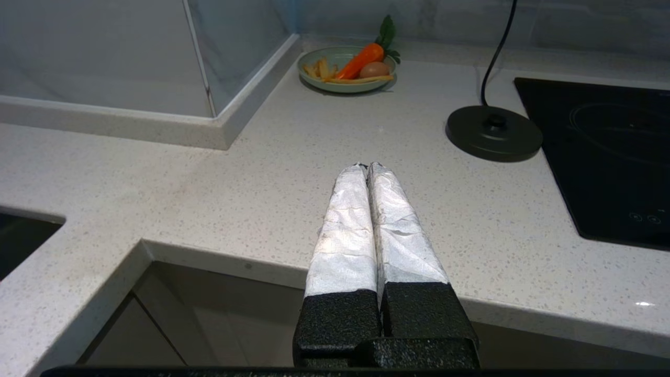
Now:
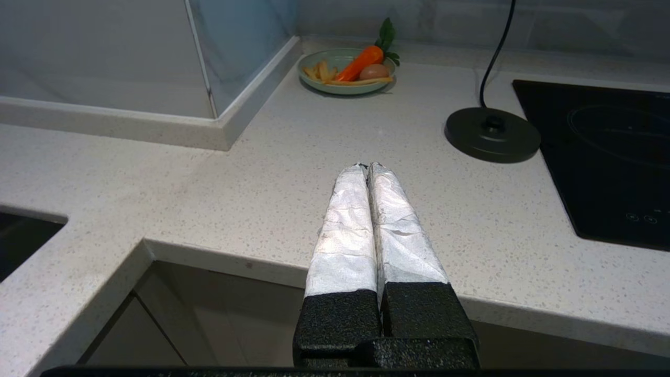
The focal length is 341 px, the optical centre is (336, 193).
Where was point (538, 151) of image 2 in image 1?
[540, 149]
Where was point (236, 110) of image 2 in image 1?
[235, 108]
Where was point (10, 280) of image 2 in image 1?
[7, 282]
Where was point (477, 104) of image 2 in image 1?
[479, 103]
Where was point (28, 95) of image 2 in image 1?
[25, 93]
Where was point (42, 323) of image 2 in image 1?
[39, 325]
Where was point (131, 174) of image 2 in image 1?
[129, 173]
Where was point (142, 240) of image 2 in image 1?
[140, 240]
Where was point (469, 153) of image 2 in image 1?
[470, 152]
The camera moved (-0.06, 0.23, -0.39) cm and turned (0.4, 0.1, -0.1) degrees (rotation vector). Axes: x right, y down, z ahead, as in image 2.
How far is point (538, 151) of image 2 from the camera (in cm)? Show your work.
Match in image 1: (540, 149)
Lens distortion: small
Without the rotation = (540, 149) rotated by (-0.4, -0.1, 0.1) degrees = (539, 152)
Parallax in x = 539 - 538 = 1 px, too small to triangulate
Depth by eye ≈ 50.2 cm
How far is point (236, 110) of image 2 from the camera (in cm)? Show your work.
Match in image 1: (235, 108)
Lens distortion: small
Without the rotation = (235, 108) rotated by (-0.4, -0.1, 0.1) degrees = (235, 110)
Parallax in x = 235 - 236 = -1 px, too small to triangulate
Depth by eye ≈ 50.6 cm
